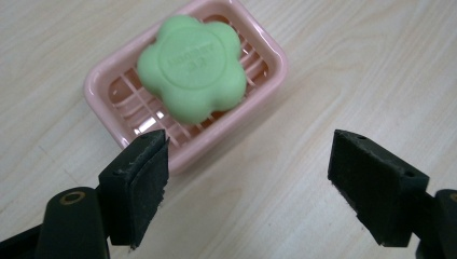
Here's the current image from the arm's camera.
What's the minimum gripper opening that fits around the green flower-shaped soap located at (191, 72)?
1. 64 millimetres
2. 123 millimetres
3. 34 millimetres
1
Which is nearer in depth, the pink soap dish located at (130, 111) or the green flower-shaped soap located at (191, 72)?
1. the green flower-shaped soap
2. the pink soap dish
1
